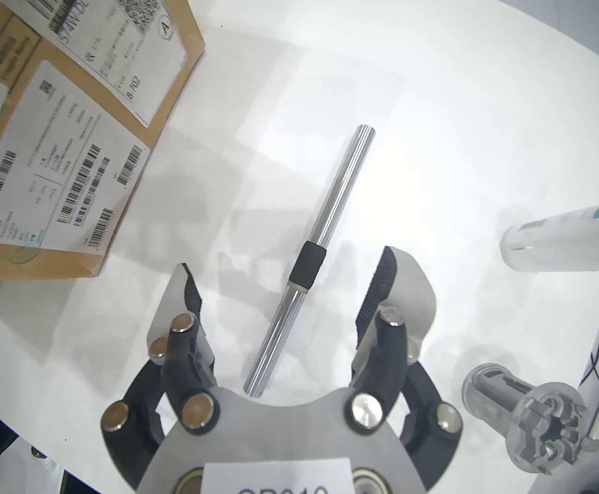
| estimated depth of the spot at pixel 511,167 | 0.196 metres. |
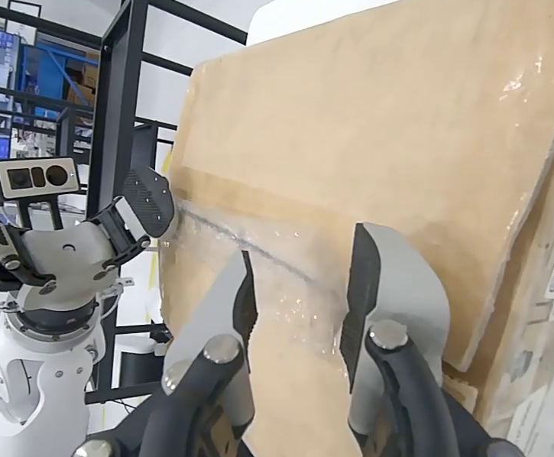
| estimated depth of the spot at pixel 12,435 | 0.352 metres. |
